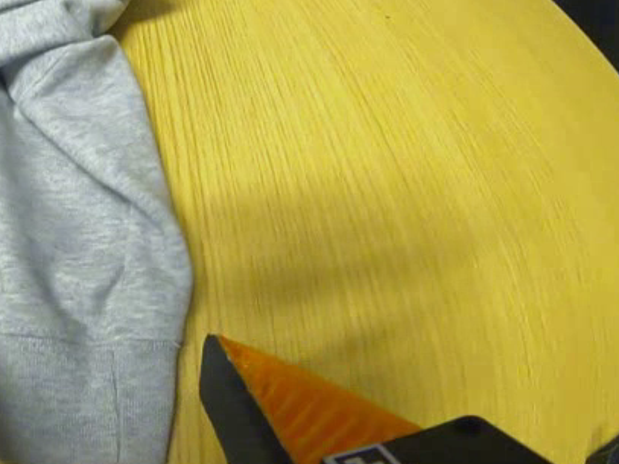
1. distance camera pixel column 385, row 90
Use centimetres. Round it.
approx. 28 cm
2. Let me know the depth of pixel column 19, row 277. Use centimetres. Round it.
approx. 15 cm
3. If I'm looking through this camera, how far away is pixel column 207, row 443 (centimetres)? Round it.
approx. 16 cm
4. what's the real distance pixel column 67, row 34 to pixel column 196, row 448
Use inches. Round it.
approx. 8 in
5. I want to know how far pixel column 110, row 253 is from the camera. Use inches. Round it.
approx. 7 in
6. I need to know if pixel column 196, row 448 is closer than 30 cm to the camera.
yes
